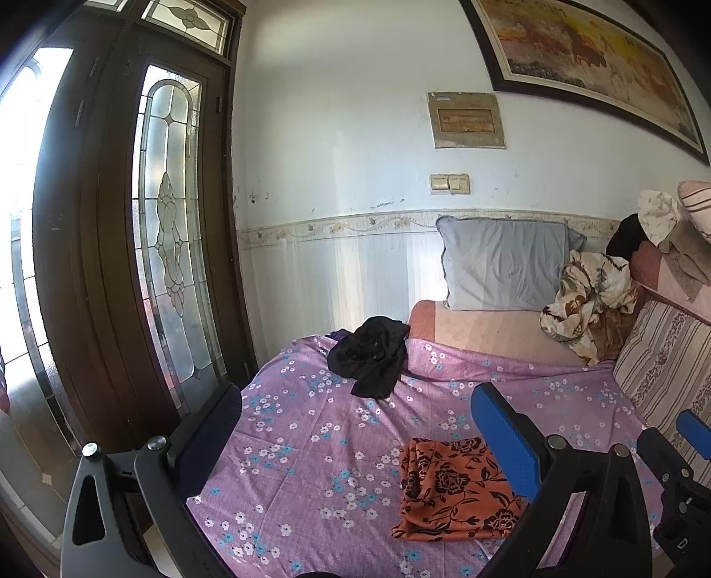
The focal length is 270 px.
Which way should the grey pillow at <500, 263> slide to get farther from the centre of the photo, left or right?
Answer:
right
Would cropping away the right half of this picture keep the grey pillow at <500, 263> in view?
Answer:
no
